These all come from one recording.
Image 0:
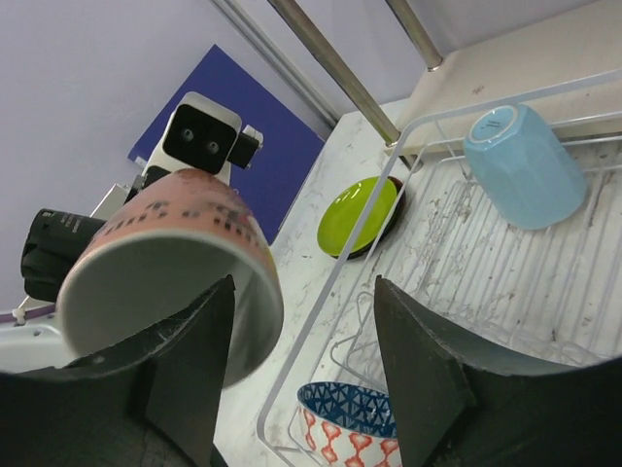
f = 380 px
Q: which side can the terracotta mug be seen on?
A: left
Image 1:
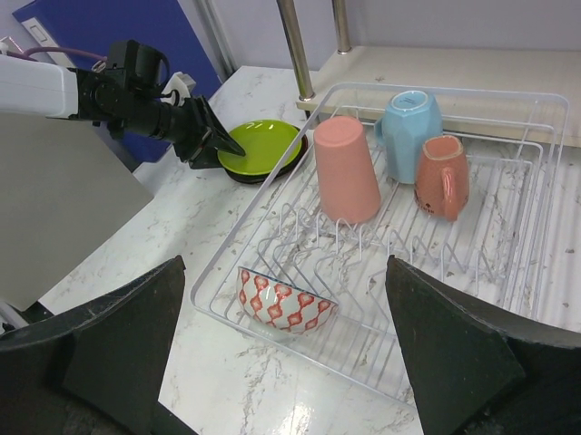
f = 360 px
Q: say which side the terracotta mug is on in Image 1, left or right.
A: right
